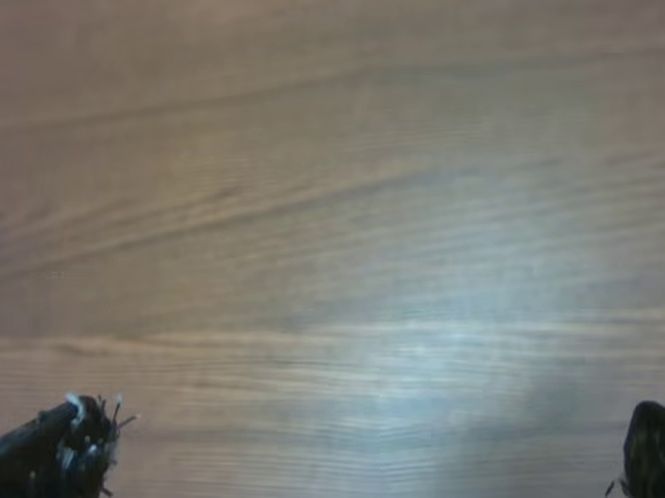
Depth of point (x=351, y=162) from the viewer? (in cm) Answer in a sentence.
The depth of point (x=351, y=162) is 42.7 cm.
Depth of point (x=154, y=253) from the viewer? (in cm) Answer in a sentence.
The depth of point (x=154, y=253) is 45.6 cm.
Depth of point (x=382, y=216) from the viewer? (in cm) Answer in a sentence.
The depth of point (x=382, y=216) is 40.8 cm.
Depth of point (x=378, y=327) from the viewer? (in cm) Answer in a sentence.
The depth of point (x=378, y=327) is 38.7 cm.
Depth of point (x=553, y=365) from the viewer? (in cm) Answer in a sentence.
The depth of point (x=553, y=365) is 34.8 cm.
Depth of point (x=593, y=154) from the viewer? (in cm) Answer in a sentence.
The depth of point (x=593, y=154) is 37.5 cm.
